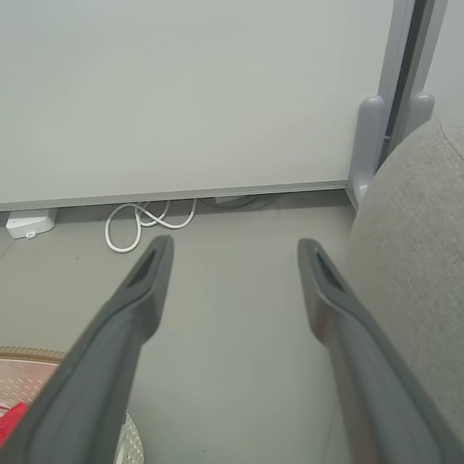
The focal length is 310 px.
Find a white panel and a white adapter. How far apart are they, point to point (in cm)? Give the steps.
White panel: pixel (117, 97), depth ~ 50.9 cm
White adapter: pixel (30, 224), depth ~ 68.6 cm
Gap across the image ~ 33.1 cm
Depth gap = 68.6 - 50.9 = 17.7 cm
Total distance = sqrt(gap across the image**2 + depth gap**2) = sqrt(33.1**2 + 17.7**2) = 37.5 cm
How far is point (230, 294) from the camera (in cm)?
54.0
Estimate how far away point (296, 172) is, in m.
0.603
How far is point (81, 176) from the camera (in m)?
0.614
